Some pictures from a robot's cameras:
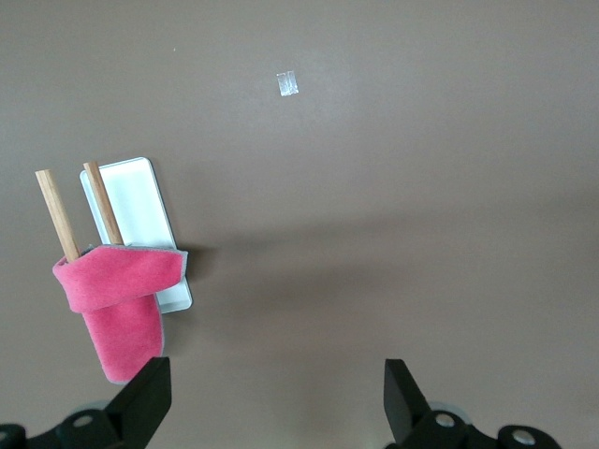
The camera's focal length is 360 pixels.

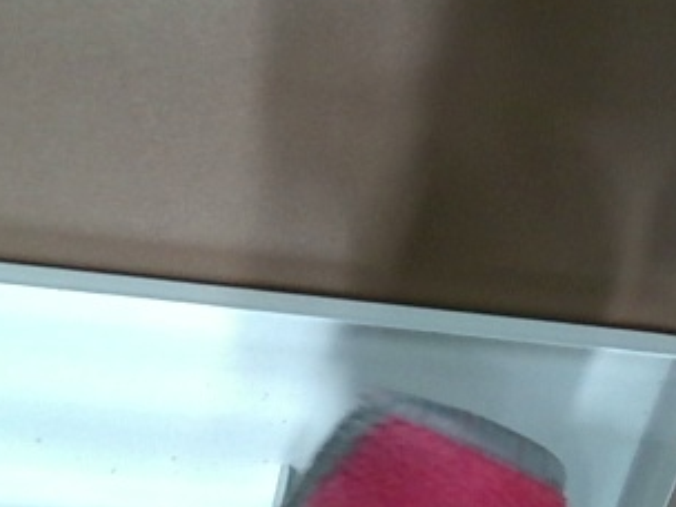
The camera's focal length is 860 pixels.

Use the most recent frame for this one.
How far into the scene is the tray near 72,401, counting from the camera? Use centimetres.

25.9

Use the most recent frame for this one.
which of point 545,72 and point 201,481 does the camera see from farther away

point 201,481

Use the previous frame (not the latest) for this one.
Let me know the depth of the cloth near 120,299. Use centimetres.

43.4

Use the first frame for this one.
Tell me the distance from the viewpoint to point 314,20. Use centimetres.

48.5

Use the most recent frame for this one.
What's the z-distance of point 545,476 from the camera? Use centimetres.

17.3

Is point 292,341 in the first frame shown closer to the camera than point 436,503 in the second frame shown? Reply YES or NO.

NO.

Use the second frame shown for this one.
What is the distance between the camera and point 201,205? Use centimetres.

22.0

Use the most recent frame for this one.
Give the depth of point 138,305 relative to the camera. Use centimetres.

23.7

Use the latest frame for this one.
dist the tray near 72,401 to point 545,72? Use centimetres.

16.3

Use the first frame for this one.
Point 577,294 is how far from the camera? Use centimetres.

55.2

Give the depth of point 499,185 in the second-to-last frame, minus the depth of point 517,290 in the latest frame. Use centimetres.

29.8

